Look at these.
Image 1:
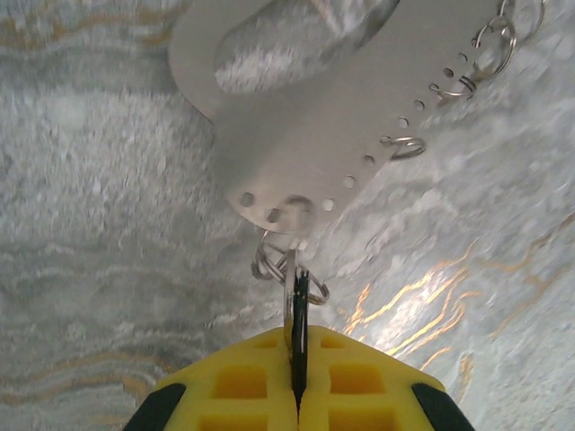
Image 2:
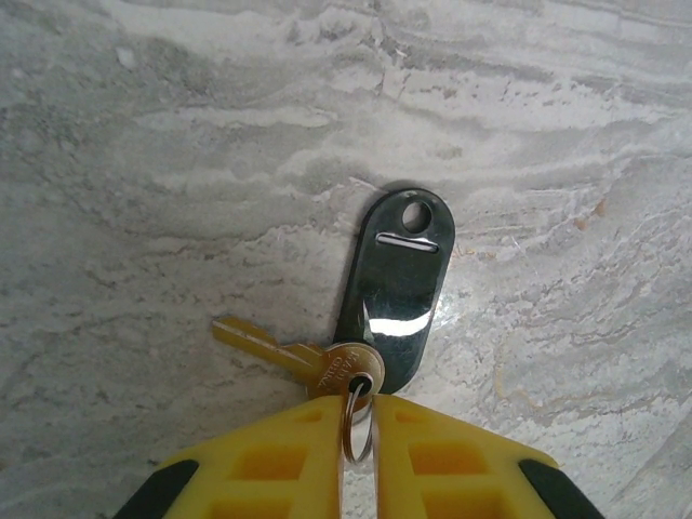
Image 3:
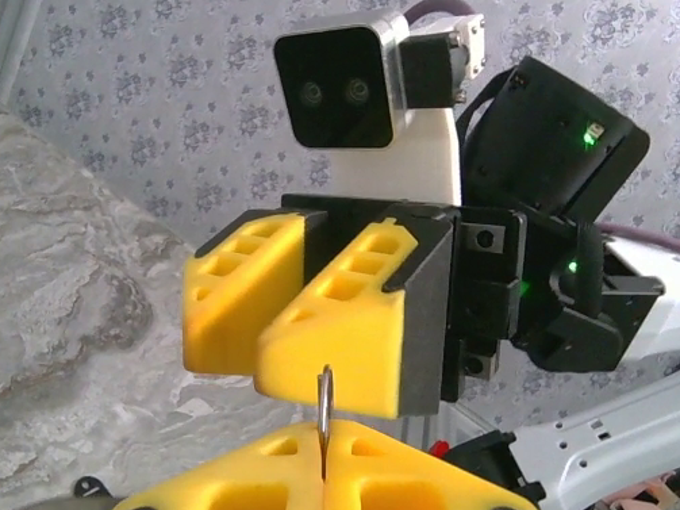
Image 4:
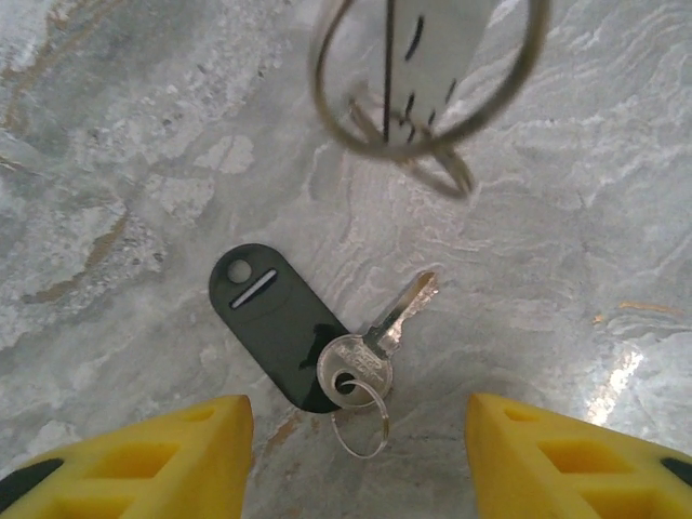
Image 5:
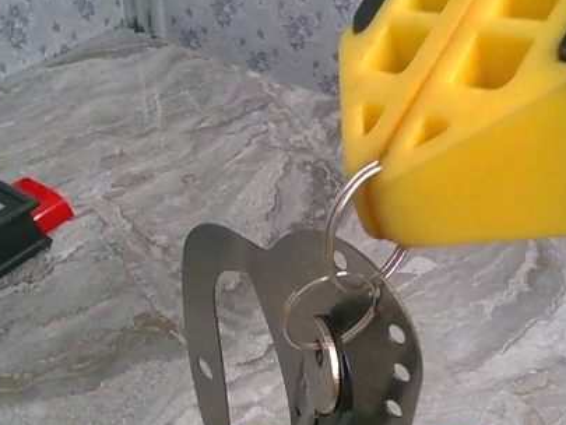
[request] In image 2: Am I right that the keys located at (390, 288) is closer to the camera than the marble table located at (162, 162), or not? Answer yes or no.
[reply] no
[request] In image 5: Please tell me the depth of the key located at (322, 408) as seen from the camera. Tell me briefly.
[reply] Estimated at 4.2in.
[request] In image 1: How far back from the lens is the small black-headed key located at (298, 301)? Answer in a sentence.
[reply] It's roughly 2.7in from the lens.
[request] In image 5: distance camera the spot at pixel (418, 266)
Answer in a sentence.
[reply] It's 18.4in away.
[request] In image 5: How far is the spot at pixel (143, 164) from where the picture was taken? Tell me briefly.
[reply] Approximately 22.0in.
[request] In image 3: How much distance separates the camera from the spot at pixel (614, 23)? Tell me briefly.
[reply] Looks like 23.2in.
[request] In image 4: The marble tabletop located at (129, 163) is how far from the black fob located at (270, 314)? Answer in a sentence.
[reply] That's roughly 2.4in.
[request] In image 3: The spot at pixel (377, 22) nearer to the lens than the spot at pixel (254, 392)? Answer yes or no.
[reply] yes
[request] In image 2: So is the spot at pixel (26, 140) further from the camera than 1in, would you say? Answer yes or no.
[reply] yes
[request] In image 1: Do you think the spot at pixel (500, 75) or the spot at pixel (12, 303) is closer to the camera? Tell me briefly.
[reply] The spot at pixel (12, 303), by the look of it.
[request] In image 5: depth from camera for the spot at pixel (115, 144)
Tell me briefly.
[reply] Depth: 22.9in.
